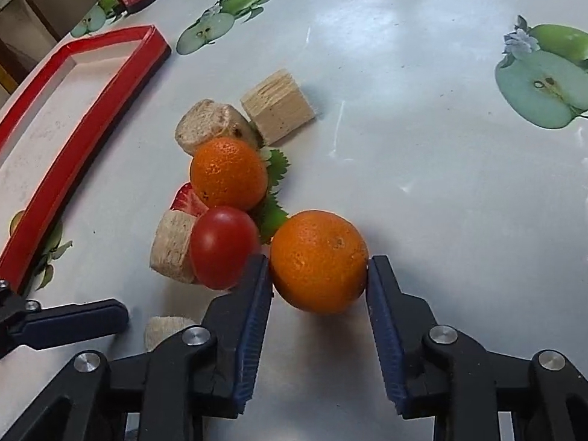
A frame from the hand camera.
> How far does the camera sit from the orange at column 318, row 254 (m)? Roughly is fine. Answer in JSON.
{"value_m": 0.11}
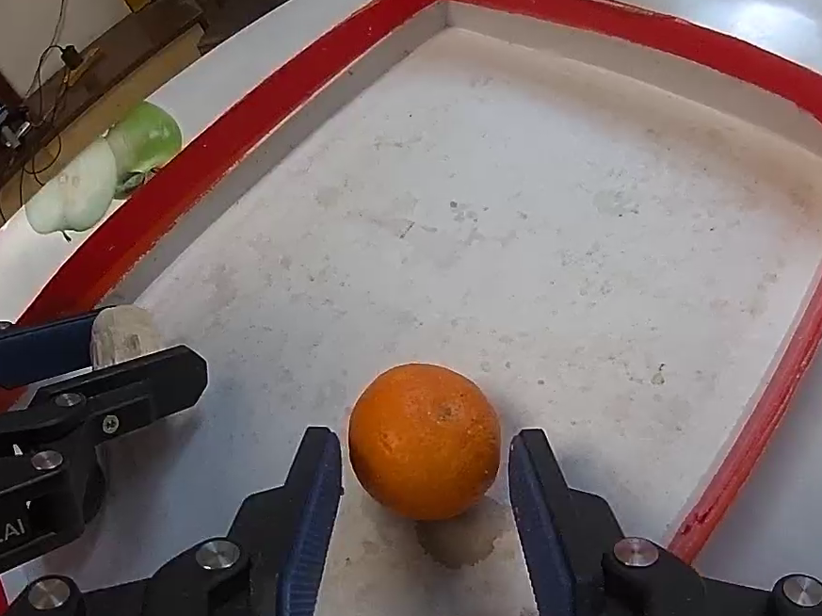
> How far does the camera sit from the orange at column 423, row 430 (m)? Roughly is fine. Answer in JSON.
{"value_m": 0.12}
